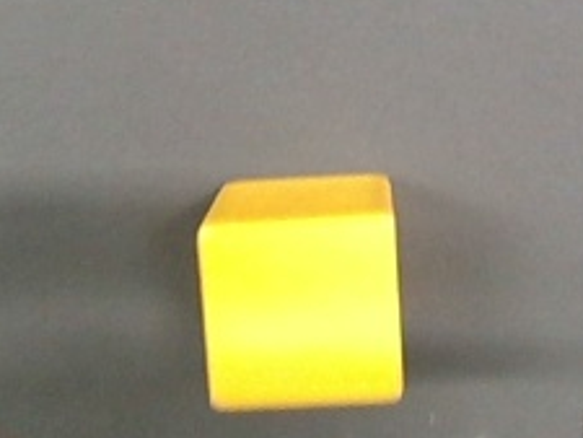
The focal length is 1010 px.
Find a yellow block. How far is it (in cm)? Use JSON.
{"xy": [296, 255], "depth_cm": 24.4}
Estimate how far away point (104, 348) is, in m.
0.305
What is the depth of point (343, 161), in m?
0.297
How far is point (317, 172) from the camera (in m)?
0.298
